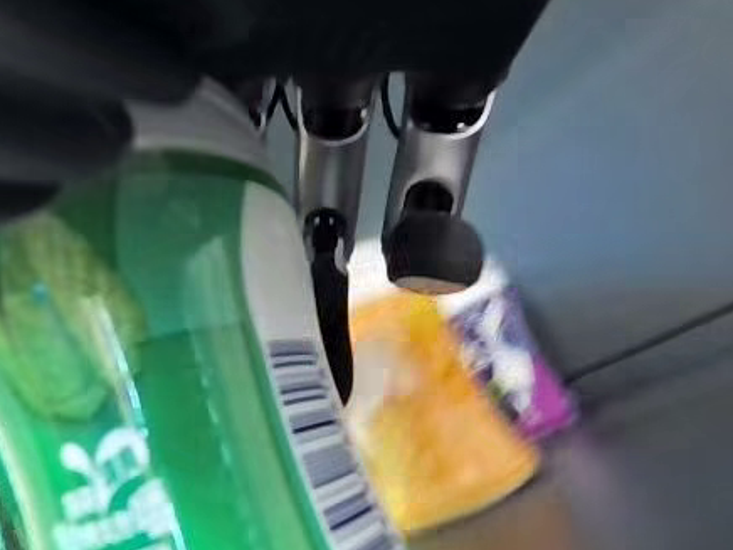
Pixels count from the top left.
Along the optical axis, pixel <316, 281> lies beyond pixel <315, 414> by 6.6 centimeters.
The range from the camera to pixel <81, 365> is 5.7 centimeters.
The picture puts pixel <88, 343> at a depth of 5.8 centimeters.
